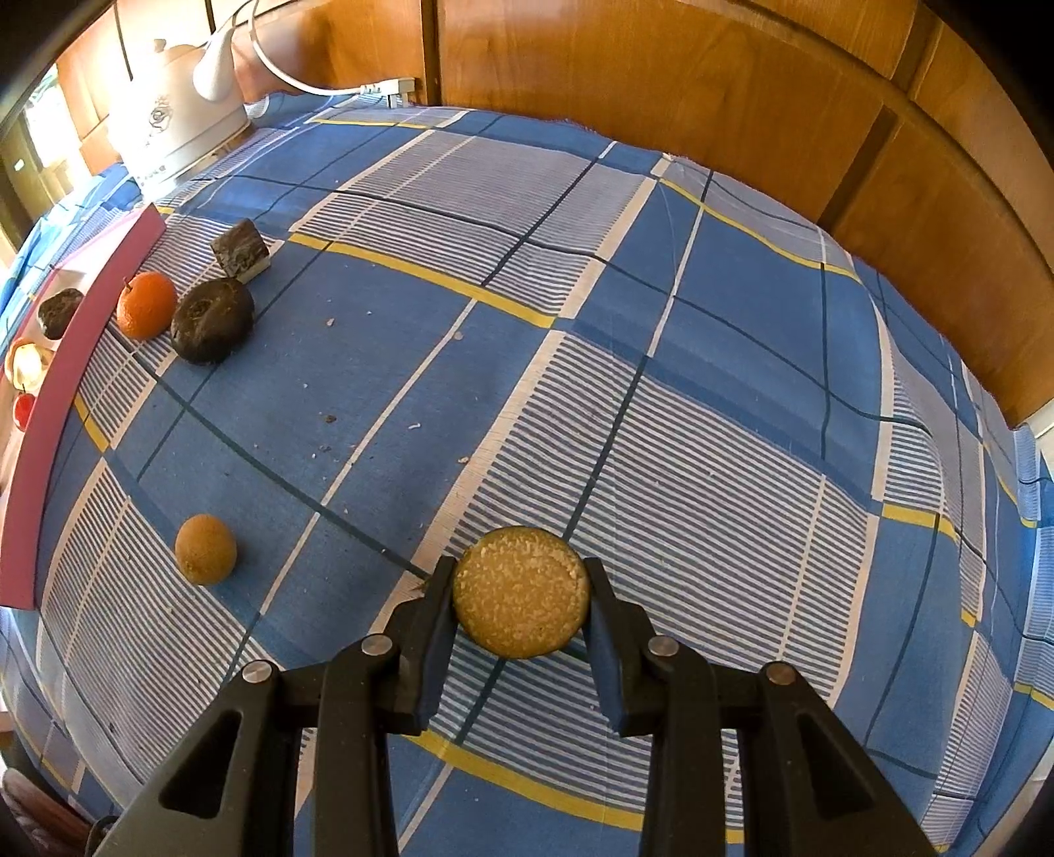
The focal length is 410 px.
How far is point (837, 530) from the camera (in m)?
0.135
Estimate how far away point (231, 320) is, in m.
0.137
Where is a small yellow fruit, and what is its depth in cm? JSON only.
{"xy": [206, 548], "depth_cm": 10.1}
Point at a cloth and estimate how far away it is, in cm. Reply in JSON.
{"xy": [572, 331], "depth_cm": 16.0}
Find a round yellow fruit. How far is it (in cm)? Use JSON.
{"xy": [521, 587], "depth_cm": 10.0}
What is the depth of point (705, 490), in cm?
13.8
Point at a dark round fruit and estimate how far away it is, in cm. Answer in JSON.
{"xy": [214, 314], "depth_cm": 13.3}
